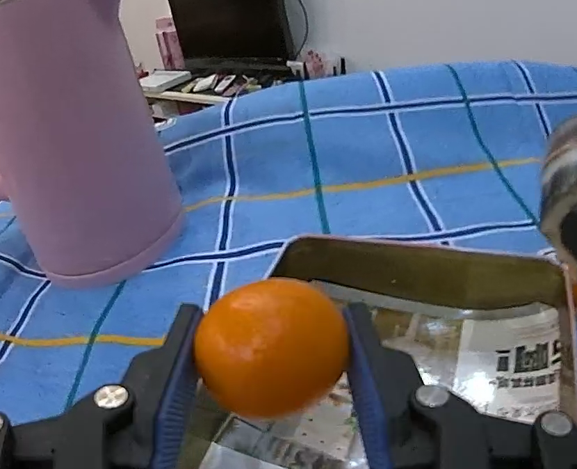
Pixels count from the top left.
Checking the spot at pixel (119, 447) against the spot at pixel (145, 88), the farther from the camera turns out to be the spot at pixel (145, 88).
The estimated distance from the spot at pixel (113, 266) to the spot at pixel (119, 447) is 0.248 m.
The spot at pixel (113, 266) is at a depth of 0.295 m.
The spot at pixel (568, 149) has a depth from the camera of 0.111 m.
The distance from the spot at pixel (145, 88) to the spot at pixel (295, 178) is 2.022 m.
